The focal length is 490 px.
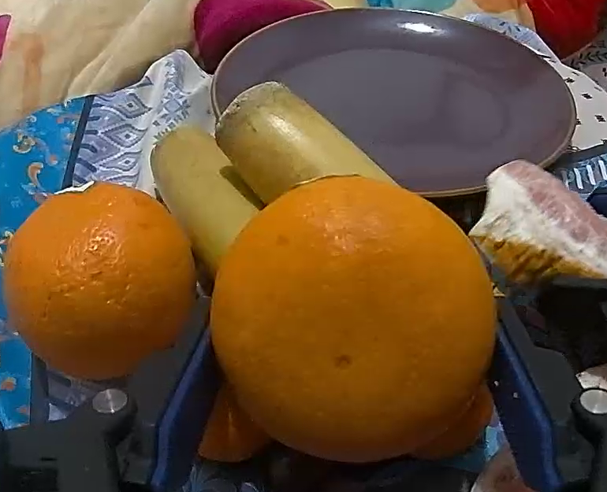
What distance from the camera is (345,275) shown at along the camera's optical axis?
3.44 inches

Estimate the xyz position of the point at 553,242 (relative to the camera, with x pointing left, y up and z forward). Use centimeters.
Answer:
(-7.4, 0.0, 13.1)

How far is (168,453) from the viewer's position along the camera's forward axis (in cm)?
7.5

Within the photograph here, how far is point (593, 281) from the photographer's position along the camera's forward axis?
0.120m

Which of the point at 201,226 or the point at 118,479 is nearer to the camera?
the point at 118,479

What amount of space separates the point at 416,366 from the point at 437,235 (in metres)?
0.026

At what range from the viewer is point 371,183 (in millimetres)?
102

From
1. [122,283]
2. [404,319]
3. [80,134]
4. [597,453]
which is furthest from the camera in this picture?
[80,134]

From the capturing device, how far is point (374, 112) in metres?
0.250

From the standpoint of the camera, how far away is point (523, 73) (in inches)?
10.10

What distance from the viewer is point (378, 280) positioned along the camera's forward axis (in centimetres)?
8.7

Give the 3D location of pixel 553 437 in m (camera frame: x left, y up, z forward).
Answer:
(-0.040, -0.033, 0.068)

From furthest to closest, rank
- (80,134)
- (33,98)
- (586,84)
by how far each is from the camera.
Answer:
(33,98)
(586,84)
(80,134)

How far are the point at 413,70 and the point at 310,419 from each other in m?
0.245

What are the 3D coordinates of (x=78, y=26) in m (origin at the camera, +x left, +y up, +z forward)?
(0.238, 0.215, 0.422)

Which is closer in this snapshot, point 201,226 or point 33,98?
point 201,226

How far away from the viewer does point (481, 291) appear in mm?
94

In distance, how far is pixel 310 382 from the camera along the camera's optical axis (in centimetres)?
8.8

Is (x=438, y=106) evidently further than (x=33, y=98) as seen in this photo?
No

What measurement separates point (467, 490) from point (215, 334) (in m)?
0.088

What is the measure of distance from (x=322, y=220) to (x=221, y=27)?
360 millimetres

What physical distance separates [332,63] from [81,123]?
0.155 metres

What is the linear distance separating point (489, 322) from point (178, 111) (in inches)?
7.90
